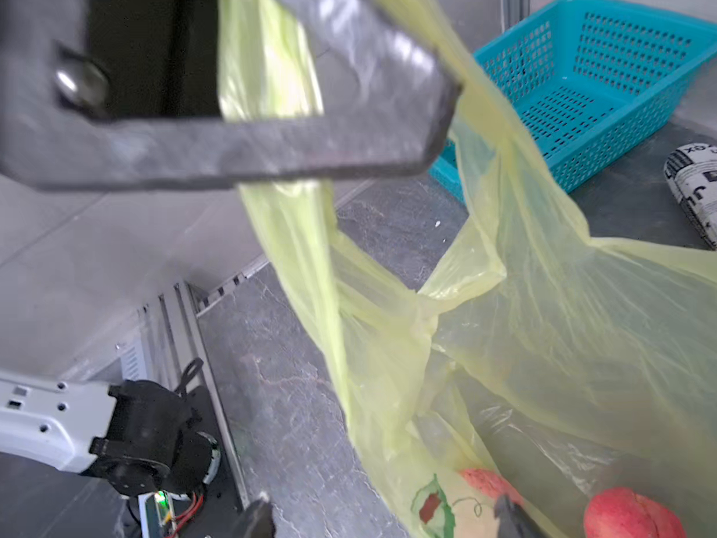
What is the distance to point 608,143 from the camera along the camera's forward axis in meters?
0.46

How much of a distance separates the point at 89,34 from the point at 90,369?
0.70 metres

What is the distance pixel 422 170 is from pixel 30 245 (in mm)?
669

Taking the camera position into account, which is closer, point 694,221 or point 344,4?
point 344,4

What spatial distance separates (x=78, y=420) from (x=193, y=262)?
1.188ft

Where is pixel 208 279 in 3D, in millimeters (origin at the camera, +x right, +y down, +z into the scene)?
(-259, 20, 707)

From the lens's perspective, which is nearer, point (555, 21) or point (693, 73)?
point (693, 73)

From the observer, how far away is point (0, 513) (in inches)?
20.76

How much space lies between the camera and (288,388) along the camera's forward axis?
1.605 feet

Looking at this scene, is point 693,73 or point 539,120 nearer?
point 693,73

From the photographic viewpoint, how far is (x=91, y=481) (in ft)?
1.66

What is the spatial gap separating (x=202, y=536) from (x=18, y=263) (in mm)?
428

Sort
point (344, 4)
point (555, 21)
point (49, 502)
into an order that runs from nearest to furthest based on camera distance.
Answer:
point (344, 4) → point (49, 502) → point (555, 21)

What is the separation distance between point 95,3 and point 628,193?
559 millimetres

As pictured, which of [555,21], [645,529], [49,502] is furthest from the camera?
[555,21]

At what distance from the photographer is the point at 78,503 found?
493 millimetres

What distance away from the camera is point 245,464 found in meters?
0.45

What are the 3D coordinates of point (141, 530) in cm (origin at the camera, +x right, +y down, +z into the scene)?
(-23.6, 26.7, 43.0)

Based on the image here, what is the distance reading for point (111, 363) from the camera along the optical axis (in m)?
0.63

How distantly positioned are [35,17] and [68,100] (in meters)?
0.01

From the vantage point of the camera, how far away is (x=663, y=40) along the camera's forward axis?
49.1 centimetres

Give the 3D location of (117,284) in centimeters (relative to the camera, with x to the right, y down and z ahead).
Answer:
(-37.2, 2.6, 64.2)

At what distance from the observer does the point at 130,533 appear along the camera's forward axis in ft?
1.43
